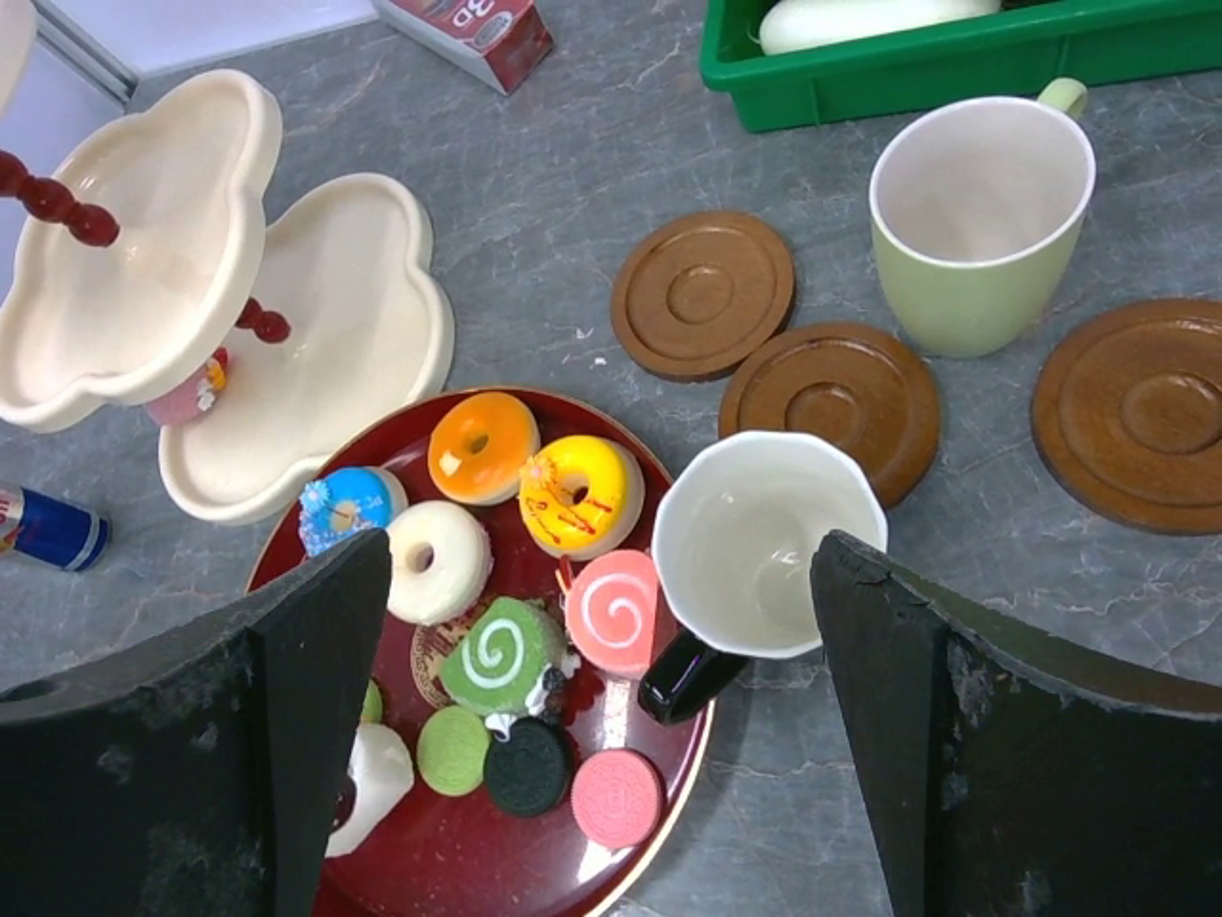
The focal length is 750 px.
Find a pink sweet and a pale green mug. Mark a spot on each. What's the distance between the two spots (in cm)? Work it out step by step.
Pink sweet: pixel (613, 597), depth ≈ 36.0 cm
Pale green mug: pixel (982, 186), depth ≈ 34.2 cm
Gap in the image plane ≈ 25.6 cm
Depth gap = 36.0 - 34.2 = 1.8 cm
Straight-line distance = √(gap in the image plane² + depth gap²) = √(25.6² + 1.8²) = 25.7 cm
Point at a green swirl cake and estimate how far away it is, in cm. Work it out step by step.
Location: (493, 673)
Opposite edges: (474, 710), (549, 618)
Size in pixels = √((549 - 474)² + (710 - 618)²) = 119 px
Actual size ≈ 5.8 cm
Depth = focal length · actual size / size in pixels = 750 · 5.8 / 119 = 36.6 cm
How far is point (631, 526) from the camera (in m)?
0.393
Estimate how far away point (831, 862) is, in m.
0.324
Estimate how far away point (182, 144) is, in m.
0.456
